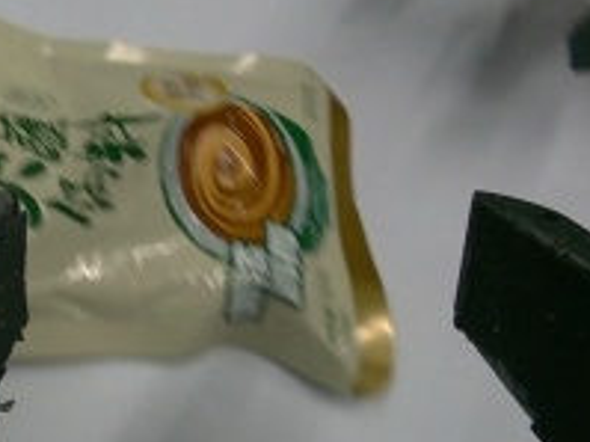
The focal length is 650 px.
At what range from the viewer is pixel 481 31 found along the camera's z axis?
0.307 metres

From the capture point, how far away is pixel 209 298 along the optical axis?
0.570ft

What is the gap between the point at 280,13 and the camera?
0.277 m

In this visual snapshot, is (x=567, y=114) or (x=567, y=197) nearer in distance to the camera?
(x=567, y=197)

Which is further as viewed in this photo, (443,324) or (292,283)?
(443,324)

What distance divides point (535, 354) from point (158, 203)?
0.117m

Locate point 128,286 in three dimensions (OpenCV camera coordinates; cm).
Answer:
(-4.5, 1.8, 17.0)

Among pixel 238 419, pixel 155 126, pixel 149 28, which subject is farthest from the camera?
pixel 149 28

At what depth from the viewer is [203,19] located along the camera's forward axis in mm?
261

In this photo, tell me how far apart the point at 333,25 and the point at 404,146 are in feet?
0.227

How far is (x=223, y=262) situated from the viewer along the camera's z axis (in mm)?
174

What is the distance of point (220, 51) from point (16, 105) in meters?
0.087

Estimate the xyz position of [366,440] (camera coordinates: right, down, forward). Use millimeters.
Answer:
(18, 59, 183)

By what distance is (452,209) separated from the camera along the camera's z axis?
240 mm

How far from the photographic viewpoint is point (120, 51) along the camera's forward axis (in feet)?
0.781

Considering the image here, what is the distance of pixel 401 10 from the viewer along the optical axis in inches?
11.89

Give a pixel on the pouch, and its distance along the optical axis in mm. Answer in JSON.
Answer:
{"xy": [48, 226], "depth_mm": 176}

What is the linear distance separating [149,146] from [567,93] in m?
0.193
